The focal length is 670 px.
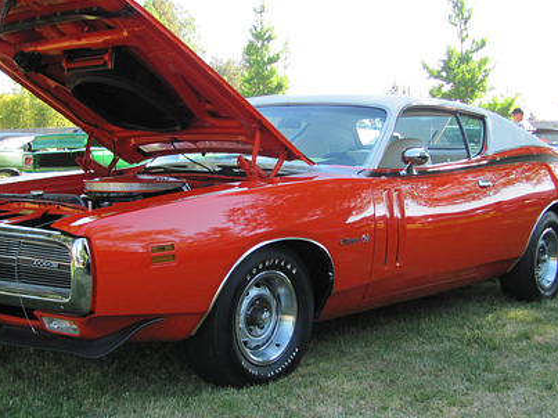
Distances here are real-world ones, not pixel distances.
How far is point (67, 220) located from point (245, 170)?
3.54ft

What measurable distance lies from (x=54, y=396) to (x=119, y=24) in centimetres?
171

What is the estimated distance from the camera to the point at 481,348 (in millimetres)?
3891

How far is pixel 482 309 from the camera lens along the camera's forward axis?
4806 millimetres

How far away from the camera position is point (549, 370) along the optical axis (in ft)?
11.7

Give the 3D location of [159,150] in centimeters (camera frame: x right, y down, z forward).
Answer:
(-79, -39, 440)

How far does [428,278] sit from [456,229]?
344 millimetres

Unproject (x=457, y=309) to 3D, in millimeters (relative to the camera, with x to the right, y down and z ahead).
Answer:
(1239, 696, 4805)

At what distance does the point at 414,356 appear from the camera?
3704 millimetres

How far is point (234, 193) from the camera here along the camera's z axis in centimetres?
309

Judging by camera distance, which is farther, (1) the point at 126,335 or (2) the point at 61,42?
(2) the point at 61,42

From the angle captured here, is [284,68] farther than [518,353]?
Yes

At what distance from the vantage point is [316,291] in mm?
3551

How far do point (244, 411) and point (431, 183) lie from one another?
6.11ft

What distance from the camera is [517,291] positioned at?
4960 mm

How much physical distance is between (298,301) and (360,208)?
1.97ft

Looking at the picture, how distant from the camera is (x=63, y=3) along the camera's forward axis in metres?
3.00

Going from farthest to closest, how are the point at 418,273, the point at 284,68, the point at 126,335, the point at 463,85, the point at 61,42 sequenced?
the point at 284,68 > the point at 463,85 > the point at 418,273 > the point at 61,42 > the point at 126,335

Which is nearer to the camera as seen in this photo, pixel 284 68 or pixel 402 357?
pixel 402 357

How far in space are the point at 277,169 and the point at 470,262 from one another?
1531 mm

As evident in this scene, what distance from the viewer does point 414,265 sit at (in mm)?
3901

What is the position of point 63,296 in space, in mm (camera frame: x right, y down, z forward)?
(-853, 347, 2634)

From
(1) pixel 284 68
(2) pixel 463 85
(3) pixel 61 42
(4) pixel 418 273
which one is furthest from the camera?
(1) pixel 284 68
